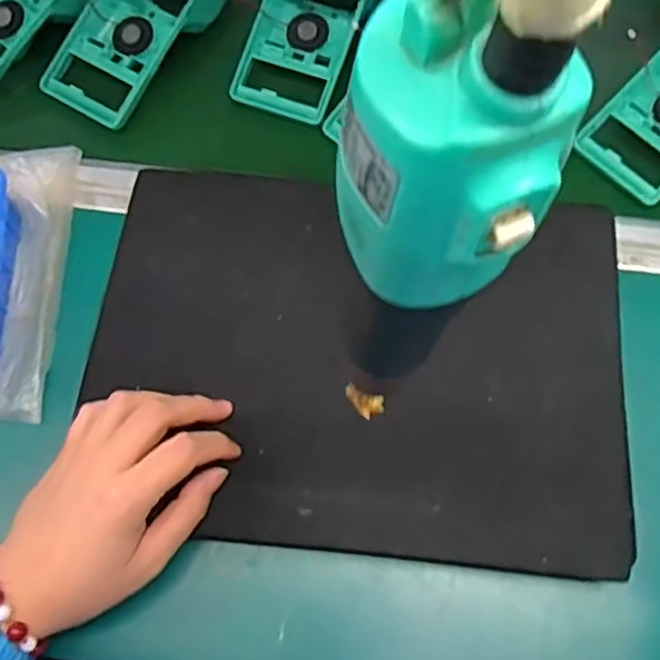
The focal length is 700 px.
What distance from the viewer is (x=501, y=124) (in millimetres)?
102

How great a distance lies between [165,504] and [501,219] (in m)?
0.331

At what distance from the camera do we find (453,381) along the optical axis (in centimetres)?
45.2

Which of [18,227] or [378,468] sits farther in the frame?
[18,227]

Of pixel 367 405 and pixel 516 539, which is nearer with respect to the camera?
pixel 367 405

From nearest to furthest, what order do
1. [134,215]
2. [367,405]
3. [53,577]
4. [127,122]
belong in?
[367,405] → [53,577] → [134,215] → [127,122]

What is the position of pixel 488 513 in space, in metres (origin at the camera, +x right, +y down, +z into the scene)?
(0.095, 0.111, 0.425)

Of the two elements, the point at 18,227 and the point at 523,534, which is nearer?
the point at 523,534

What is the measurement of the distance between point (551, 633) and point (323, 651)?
0.137 metres

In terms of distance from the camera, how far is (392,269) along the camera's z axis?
14.4cm

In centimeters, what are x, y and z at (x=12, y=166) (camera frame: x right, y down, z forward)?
(-23.4, -12.1, 51.2)

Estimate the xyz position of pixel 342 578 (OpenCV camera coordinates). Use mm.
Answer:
(8, 153, 435)

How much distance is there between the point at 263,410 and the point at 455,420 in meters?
0.123

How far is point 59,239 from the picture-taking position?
1.658ft

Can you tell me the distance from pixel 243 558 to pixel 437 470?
0.133m

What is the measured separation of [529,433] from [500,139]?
1.183 ft

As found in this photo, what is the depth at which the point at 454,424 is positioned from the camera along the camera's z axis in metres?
0.446

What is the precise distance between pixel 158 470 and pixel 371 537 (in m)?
0.133

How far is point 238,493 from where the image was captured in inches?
16.63

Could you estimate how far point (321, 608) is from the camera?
16.92 inches

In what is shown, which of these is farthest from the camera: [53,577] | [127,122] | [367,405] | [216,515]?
[127,122]

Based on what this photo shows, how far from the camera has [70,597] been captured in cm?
37.6

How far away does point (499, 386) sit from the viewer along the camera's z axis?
44.8cm
